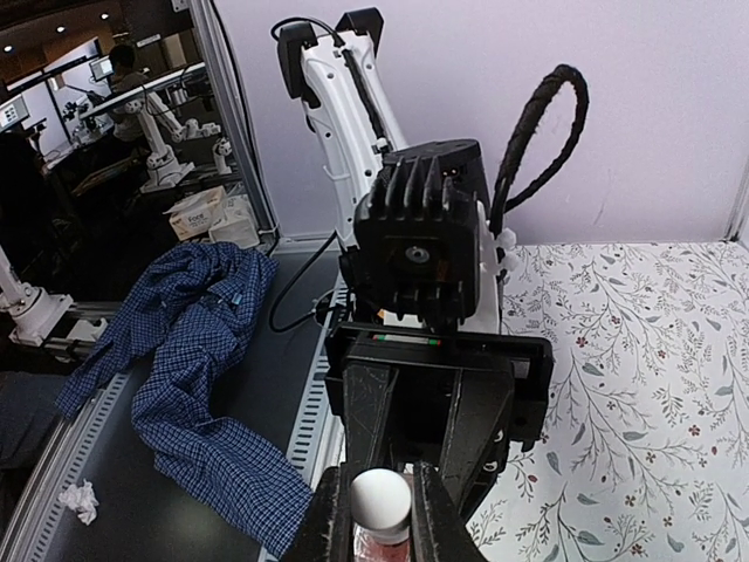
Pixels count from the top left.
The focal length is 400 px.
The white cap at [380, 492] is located 1.1 centimeters from the end effector's fingertips.
